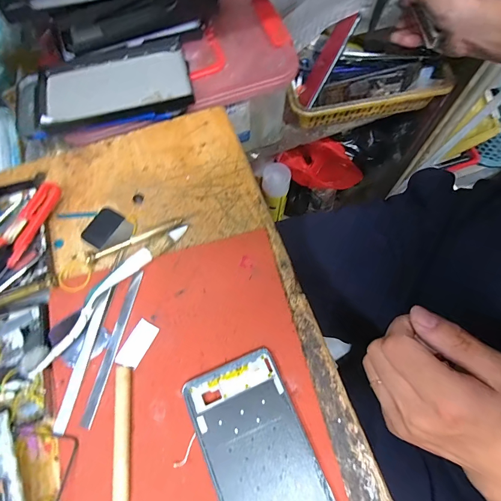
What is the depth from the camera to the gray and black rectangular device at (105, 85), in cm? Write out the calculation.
Edges: (36, 105), (189, 77)
Physical span across the line of sight: about 18.2 cm
Span in the image = sqrt((189 - 36)^2 + (105 - 77)^2) = 156 px
Focal length: about 340 px
Distance from the camera = focal length * physical span / span in the image = 340 * 18.2 / 156 = 39.7 cm
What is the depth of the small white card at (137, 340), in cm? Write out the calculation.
Edges: (150, 323), (123, 366)
Physical span across the line of sight: about 4.2 cm
Span in the image = sqrt((150 - 123)^2 + (366 - 323)^2) = 51 px
Distance from the camera = focal length * physical span / span in the image = 340 * 4.2 / 51 = 28.0 cm
